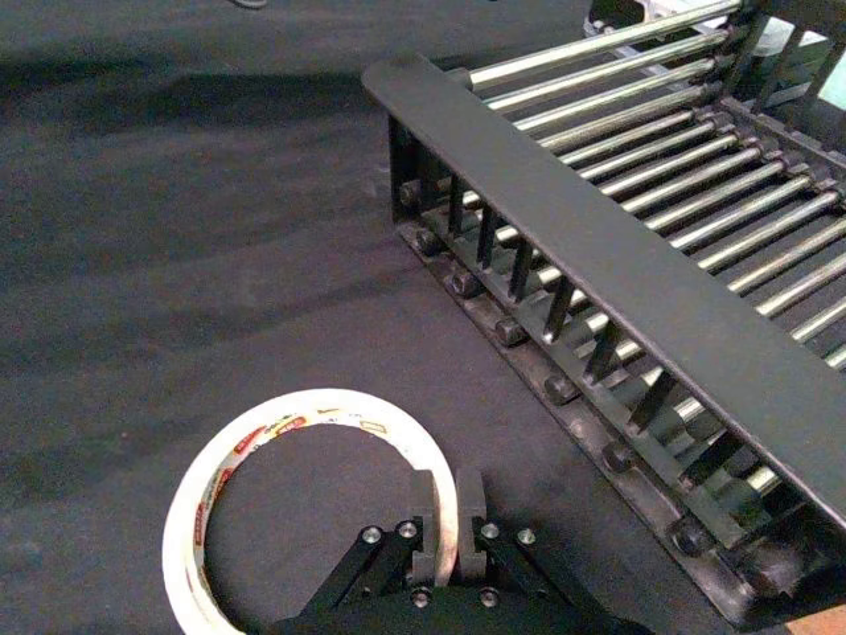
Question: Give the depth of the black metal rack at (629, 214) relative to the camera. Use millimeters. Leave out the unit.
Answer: 142

